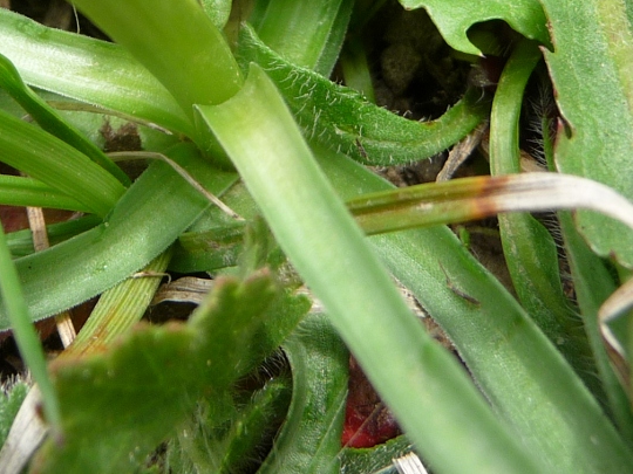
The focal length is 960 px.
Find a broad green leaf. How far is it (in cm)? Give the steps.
Position in the image: (358, 286)
Edges: (231, 100), (502, 472)
Span in pixels = √((502 - 231)² + (472 - 100)²) = 460 px
Real span ≈ 5.7 cm
Distance = focal length · real span / span in pixels = 960 · 5.7 / 460 = 11.9 cm
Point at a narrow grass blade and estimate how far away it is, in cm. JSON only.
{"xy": [8, 275], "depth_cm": 13.0}
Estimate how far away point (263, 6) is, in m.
0.176
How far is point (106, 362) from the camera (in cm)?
11.5
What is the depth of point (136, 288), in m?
0.157
